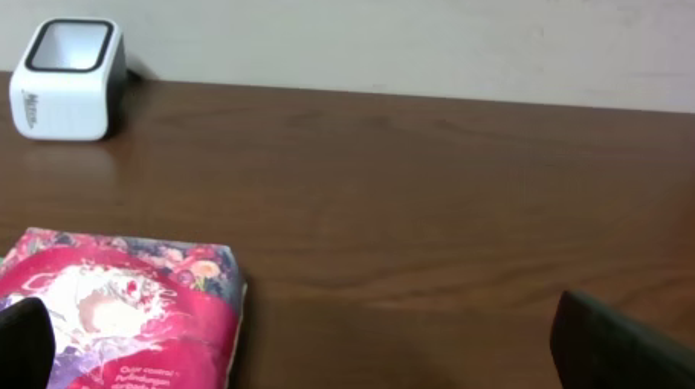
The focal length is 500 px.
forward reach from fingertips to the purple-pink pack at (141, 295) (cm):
11.1
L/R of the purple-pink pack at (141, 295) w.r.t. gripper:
left
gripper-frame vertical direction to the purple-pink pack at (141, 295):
down
